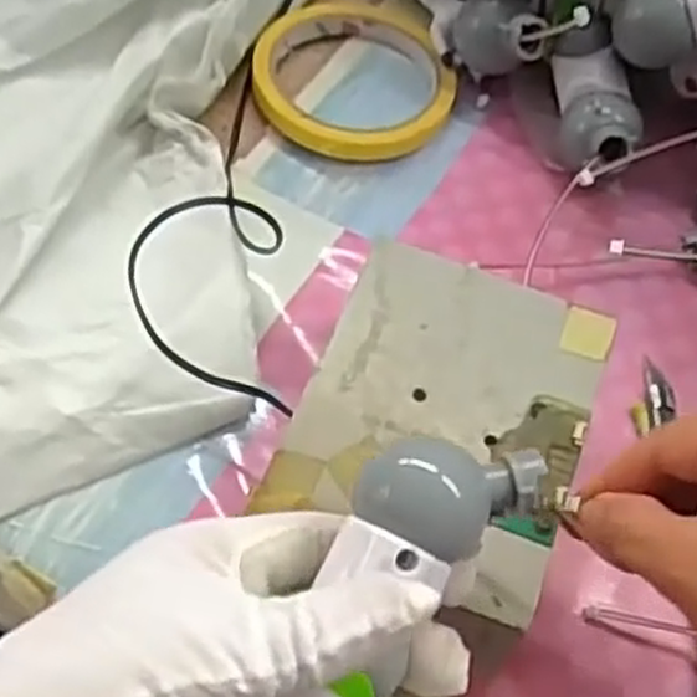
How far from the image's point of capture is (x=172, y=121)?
1.430 feet

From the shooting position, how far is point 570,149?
1.457ft

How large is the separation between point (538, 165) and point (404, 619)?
0.288m

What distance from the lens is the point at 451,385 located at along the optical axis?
1.087ft

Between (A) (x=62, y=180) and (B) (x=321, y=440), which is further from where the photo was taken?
(A) (x=62, y=180)

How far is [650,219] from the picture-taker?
453mm

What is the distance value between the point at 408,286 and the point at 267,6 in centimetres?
19.3

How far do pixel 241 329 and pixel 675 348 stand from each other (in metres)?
0.179

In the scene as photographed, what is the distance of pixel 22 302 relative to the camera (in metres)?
0.390

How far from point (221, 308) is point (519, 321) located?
11.4cm

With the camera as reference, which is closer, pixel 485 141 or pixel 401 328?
pixel 401 328

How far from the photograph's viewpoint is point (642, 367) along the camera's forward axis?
402 mm

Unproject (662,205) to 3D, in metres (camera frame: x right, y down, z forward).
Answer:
(0.142, -0.064, 0.457)

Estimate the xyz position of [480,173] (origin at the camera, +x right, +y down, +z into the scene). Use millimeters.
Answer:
(60, -79, 459)

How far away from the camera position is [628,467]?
0.295 m

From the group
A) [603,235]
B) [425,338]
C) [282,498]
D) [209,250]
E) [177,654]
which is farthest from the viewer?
[603,235]

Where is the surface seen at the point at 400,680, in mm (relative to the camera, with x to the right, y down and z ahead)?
(14, 90, 260)

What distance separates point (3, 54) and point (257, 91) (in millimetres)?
127

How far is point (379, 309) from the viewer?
0.344m

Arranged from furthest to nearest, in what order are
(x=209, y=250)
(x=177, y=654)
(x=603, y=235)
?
(x=603, y=235) > (x=209, y=250) > (x=177, y=654)

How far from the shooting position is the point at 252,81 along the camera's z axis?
1.537 feet

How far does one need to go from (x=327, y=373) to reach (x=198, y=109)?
0.178 meters

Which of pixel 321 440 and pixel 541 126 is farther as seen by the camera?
pixel 541 126
